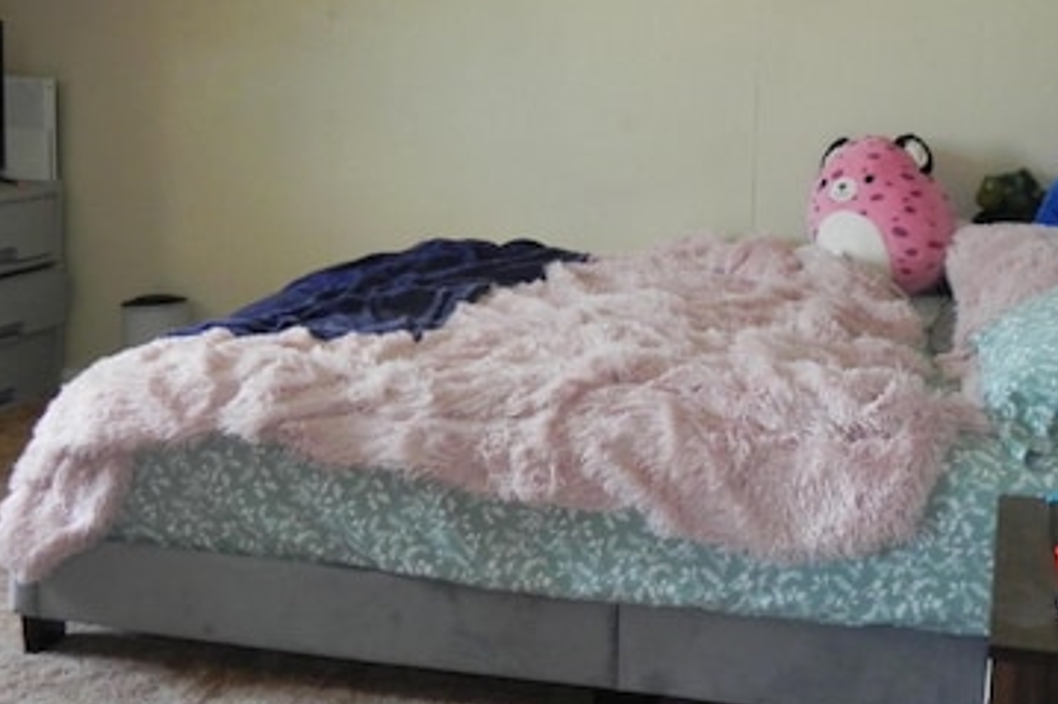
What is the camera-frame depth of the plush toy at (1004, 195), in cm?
391.0
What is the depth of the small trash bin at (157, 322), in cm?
443.8
